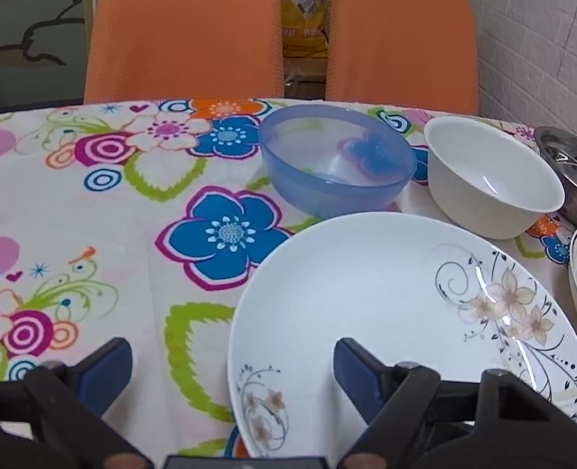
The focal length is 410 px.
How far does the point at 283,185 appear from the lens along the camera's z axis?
0.233m

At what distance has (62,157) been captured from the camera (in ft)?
0.905

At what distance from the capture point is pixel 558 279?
254mm

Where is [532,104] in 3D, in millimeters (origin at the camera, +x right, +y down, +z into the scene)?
(600, -314, 833)

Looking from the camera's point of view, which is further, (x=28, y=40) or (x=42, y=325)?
(x=28, y=40)

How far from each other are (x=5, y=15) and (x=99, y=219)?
4.193 ft

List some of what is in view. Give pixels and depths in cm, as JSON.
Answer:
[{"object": "white bowl", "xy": [493, 179], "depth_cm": 31.3}, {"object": "blue plastic bowl", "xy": [337, 165], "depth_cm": 30.3}]

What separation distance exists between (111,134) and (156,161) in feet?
0.190

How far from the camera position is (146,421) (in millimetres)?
151

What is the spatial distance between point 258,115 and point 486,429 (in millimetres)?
327

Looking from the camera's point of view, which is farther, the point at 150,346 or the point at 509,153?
the point at 509,153

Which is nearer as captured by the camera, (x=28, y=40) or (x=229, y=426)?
(x=229, y=426)

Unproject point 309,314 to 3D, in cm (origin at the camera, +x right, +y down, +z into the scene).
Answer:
(1.0, 3.7, 19.0)

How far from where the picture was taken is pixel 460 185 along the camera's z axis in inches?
9.55

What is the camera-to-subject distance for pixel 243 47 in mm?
697

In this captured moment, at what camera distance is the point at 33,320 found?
0.175 meters

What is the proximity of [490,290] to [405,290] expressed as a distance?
0.052 m

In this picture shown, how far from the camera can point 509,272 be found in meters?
0.211
